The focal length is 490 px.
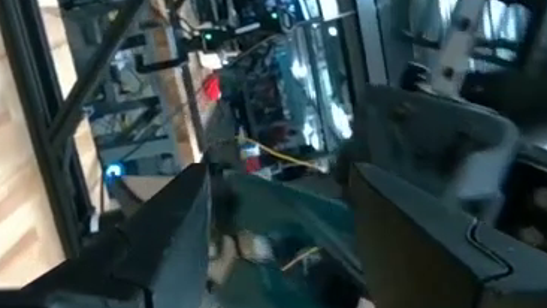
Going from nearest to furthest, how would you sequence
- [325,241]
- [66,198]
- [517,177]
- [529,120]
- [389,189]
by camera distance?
[389,189], [325,241], [517,177], [529,120], [66,198]

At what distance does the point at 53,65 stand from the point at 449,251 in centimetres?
61.9

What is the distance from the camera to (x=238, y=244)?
18.0 cm

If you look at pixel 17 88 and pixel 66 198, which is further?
pixel 66 198

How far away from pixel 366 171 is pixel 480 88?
0.432 ft

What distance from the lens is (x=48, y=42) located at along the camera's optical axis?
1.932 ft

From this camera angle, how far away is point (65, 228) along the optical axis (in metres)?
0.586

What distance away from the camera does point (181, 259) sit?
0.240 feet

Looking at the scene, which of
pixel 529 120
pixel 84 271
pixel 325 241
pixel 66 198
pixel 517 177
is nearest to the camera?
pixel 84 271

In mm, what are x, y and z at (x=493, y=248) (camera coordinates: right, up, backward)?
(31, -13, -72)

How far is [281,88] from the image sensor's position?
14.039 ft

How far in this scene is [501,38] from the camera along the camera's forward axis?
0.643ft

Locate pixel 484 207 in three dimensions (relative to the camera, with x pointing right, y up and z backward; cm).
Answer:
(8.0, -2.0, -19.1)

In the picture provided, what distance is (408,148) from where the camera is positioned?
18.8 centimetres

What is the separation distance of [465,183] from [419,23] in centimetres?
7.0

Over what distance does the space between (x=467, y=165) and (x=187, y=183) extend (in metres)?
0.123

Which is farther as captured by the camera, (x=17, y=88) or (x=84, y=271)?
(x=17, y=88)

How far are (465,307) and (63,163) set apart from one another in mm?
589

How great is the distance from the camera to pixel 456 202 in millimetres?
181

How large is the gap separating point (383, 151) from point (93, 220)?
524mm

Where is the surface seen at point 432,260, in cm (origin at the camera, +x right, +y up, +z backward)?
(2.3, -1.5, -7.4)

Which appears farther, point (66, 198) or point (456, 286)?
point (66, 198)

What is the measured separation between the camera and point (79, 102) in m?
0.546
